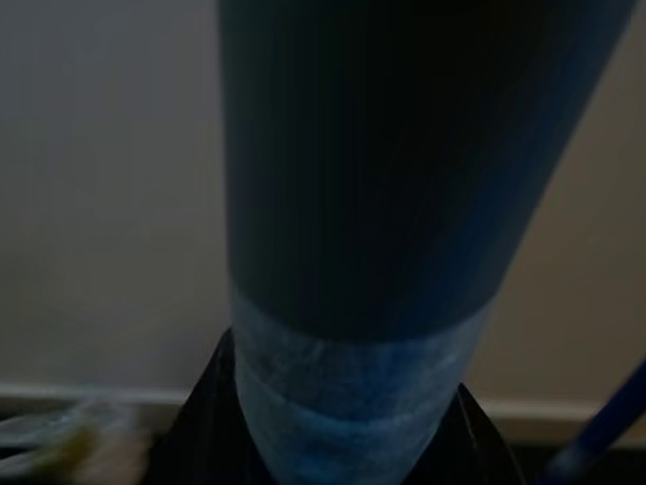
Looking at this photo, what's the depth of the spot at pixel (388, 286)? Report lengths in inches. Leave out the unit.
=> 2.2
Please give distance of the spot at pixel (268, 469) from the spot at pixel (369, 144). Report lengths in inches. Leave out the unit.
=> 1.5
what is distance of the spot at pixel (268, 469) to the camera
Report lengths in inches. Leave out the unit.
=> 2.5
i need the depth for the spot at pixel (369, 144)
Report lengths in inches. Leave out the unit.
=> 1.9
